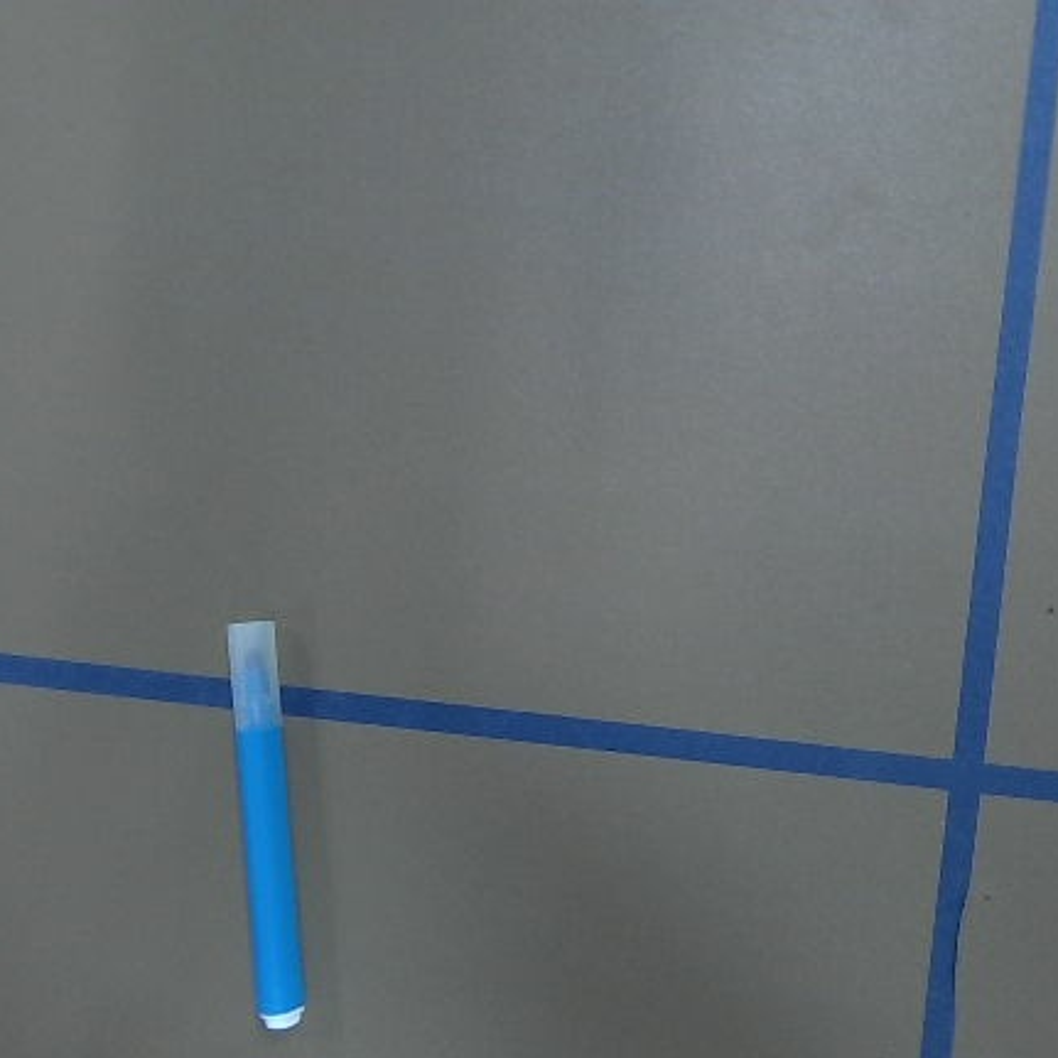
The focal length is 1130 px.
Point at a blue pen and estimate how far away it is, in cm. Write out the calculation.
Location: (254, 639)
Opposite edges: (249, 622), (284, 1028)
Size in the image = sqrt((284 - 249)**2 + (1028 - 622)**2) = 408 px
Actual size ~ 13.3 cm
Depth = focal length * actual size / size in the image = 1130 * 13.3 / 408 = 36.8 cm
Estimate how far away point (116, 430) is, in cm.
38.6
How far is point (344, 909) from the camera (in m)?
0.380
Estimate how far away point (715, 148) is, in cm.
37.8
